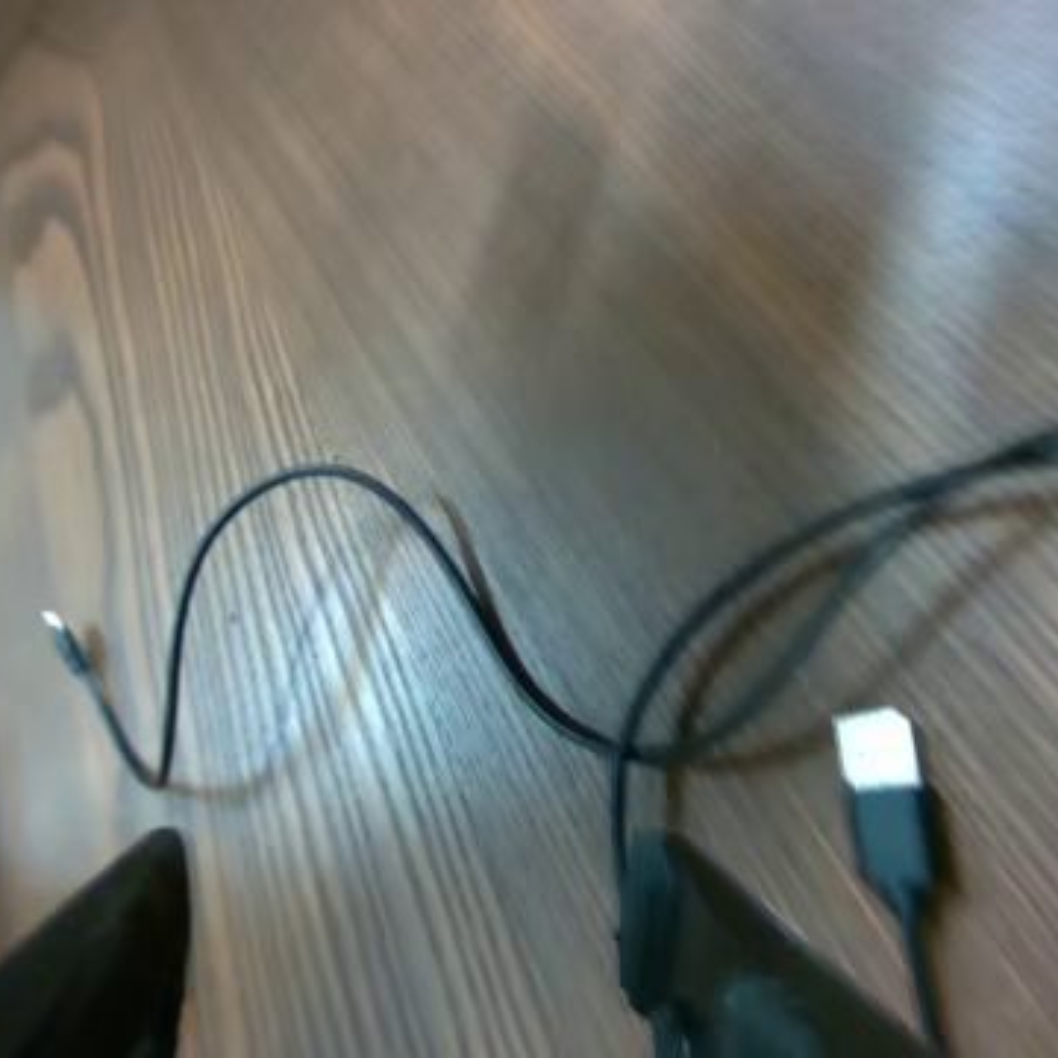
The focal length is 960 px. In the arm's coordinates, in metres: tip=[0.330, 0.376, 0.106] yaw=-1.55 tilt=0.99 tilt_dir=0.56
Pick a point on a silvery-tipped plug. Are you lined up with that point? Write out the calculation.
Silvery-tipped plug: at (880, 780)
Where the gripper would land if it went straight down: (800, 885)
Error right in the image ≈ 0.017 m
Error up in the image ≈ 0.018 m
Image right, in the arm's axes = (cos(yaw), sin(yaw)) = (cos(-1.55), sin(-1.55)) = (0.021, -1.000)
Image up, in the arm's axes = (-sin(yaw), cos(yaw)) = (1.000, 0.021)
Move = error right × image right + error up × image up = 0.017 × (0.021, -1.000) + 0.018 × (1.000, 0.021) = (0.018, -0.017) m
Target = tip + move = (0.330, 0.376) + (0.018, -0.017) = (0.348, 0.359) m
Length of the move = √(0.018² + (-0.017)²) = 0.025 m
Lined up (within 0.02 m)? 0.025 ≥ 0.02, so no
